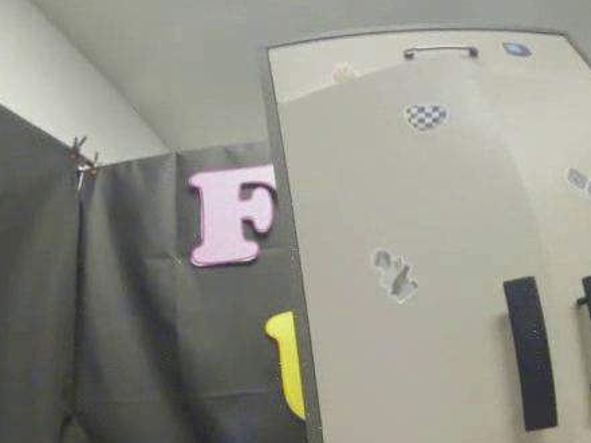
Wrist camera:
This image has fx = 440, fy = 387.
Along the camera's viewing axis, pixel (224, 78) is 2.95 m out.
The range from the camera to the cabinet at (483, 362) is 0.42 m.
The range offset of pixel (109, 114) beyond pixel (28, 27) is 0.70 m.
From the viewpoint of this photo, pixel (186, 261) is 1.00 m away.
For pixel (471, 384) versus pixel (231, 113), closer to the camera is pixel (471, 384).
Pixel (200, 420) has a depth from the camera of 0.82 m.
